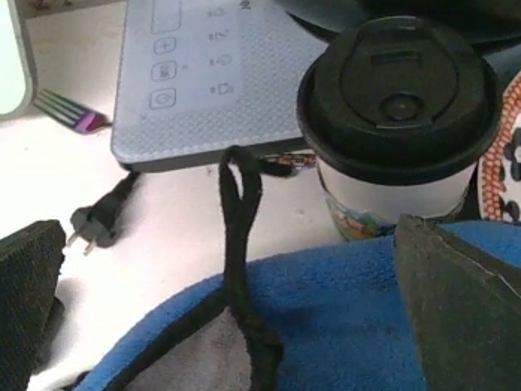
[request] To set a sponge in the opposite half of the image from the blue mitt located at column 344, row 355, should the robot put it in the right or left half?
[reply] left
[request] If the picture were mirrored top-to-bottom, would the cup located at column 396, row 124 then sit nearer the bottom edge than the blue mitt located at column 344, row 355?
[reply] yes
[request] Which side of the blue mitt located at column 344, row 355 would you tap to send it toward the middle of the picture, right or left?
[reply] right
